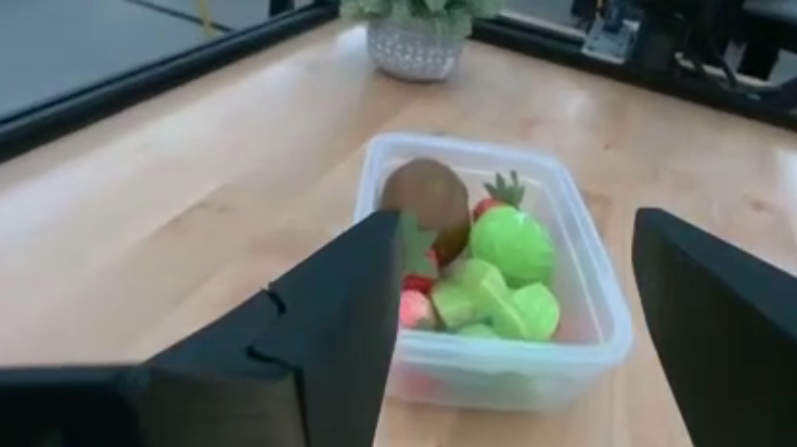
Question: What advance is still needed to bring the fingertips level with the red toy strawberry near (420, 268)? No need to be exact.
Answer: ~6 inches

Question: How far must the end effector move forward until its tips are level with the green ball near (511, 241)? No need to be exact.
Answer: ~7 inches

Question: Right or left: which way to slide the gripper toward the red toy strawberry near (420, 268)?
Answer: left

Question: Does pointing the jaws straight at the red toy strawberry near (420, 268) require an upward or a downward shift in the gripper camera image?
Answer: down

